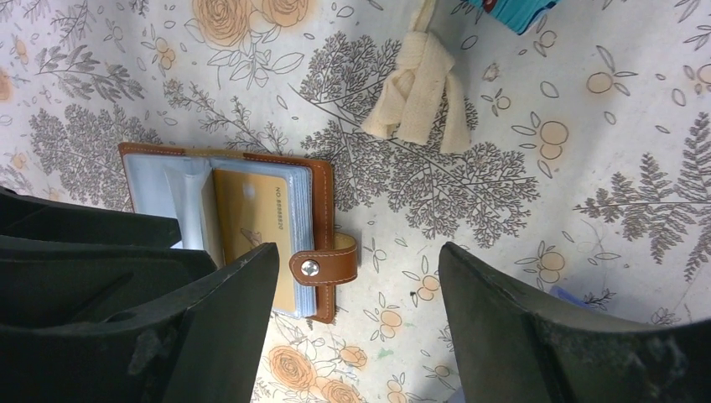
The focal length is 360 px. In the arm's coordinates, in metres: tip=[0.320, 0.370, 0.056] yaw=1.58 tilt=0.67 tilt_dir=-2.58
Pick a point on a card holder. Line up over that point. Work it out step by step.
Card holder: at (324, 266)
Going straight down, the gripper lands at: (394, 212)
Gap right in the picture: about -0.032 m
Gap up in the picture: about -0.028 m
Picture right, in the arm's axes = (cos(yaw), sin(yaw)) = (cos(1.58), sin(1.58)) = (-0.009, 1.000)
Picture up, in the arm's axes = (-sin(yaw), cos(yaw)) = (-1.000, -0.009)
Move = gap right * picture right + gap up * picture up = -0.032 * (-0.009, 1.000) + (-0.028) * (-1.000, -0.009) = (0.028, -0.032) m
Goal = tip + move = (0.320, 0.370) + (0.028, -0.032) = (0.348, 0.338) m
Distance to move = sqrt(0.028^2 + (-0.032)^2) = 0.043 m
Lined up already (within 0.02 m)? 0.043 >= 0.02, so no
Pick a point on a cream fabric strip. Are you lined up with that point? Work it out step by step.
Cream fabric strip: at (421, 79)
Going straight down, the gripper lands at: (394, 212)
Gap right in the picture: about 0.016 m
Gap up in the picture: about 0.067 m
Picture right, in the arm's axes = (cos(yaw), sin(yaw)) = (cos(1.58), sin(1.58)) = (-0.009, 1.000)
Picture up, in the arm's axes = (-sin(yaw), cos(yaw)) = (-1.000, -0.009)
Move = gap right * picture right + gap up * picture up = 0.016 * (-0.009, 1.000) + 0.067 * (-1.000, -0.009) = (-0.067, 0.015) m
Goal = tip + move = (0.320, 0.370) + (-0.067, 0.015) = (0.253, 0.385) m
Distance to move = sqrt((-0.067)^2 + 0.015^2) = 0.069 m
Lined up (within 0.02 m)? 0.069 >= 0.02, so no
